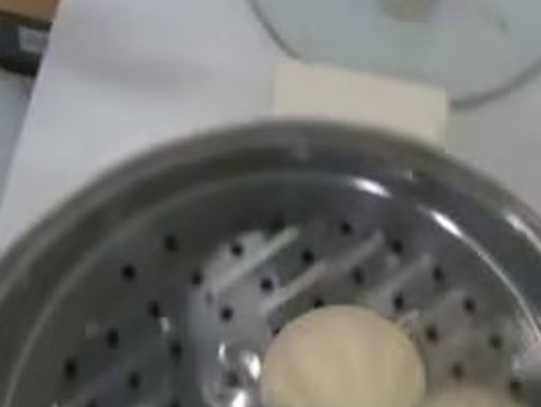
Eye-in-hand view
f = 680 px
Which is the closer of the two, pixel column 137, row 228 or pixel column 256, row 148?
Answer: Pixel column 256, row 148
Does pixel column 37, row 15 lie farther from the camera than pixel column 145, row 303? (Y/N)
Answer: Y
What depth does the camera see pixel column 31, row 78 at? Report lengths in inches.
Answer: Roughly 51.1 inches
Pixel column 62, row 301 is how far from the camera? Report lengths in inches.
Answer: Roughly 12.9 inches
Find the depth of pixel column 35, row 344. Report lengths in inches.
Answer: Roughly 12.7 inches
